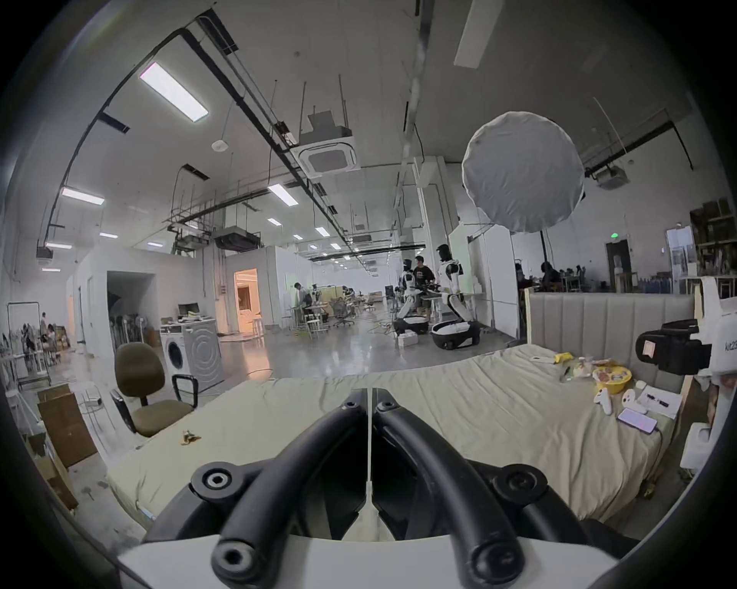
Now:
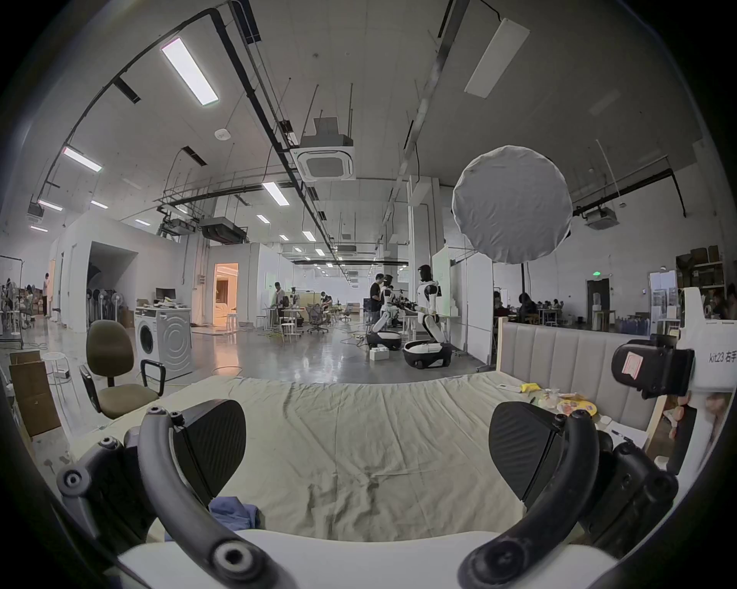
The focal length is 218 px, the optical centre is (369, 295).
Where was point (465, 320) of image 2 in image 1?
[489, 296]
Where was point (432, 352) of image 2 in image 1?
[460, 332]
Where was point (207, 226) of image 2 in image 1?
[220, 237]
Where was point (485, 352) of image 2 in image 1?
[514, 326]
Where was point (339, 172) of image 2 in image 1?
[343, 164]
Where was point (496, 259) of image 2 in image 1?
[514, 229]
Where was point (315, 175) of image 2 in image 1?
[319, 170]
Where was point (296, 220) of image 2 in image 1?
[308, 218]
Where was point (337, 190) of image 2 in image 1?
[343, 182]
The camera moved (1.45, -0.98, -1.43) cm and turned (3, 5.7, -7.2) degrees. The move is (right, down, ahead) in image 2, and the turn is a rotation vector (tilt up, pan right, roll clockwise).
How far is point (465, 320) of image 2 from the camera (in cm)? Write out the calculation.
Same point in image 1: (489, 296)
Lens distortion: too large to triangulate
Estimated depth ≈ 376.2 cm
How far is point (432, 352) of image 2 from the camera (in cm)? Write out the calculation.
Same point in image 1: (460, 332)
Lens distortion: small
Without the rotation = (460, 332) rotated by (-3, -5.7, 7.2) degrees = (431, 352)
Disparity in x = 431 − 432 = -1 px, too small to triangulate
Estimated depth ≈ 299.5 cm
